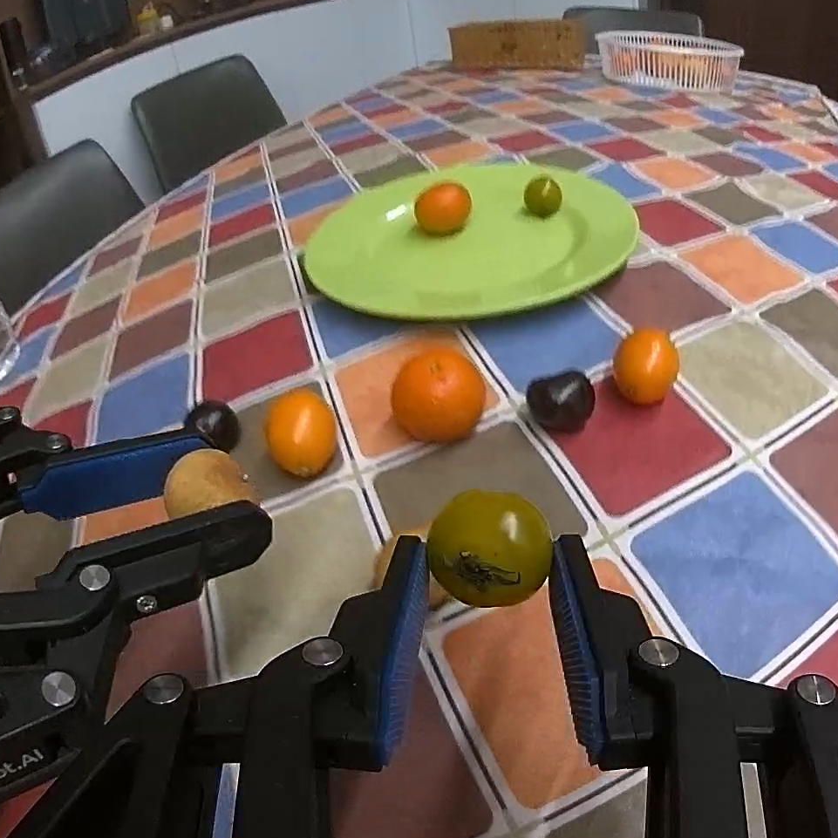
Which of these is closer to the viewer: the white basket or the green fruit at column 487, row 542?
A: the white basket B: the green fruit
B
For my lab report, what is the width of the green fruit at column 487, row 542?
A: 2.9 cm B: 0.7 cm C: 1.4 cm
A
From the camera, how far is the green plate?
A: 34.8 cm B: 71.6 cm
A
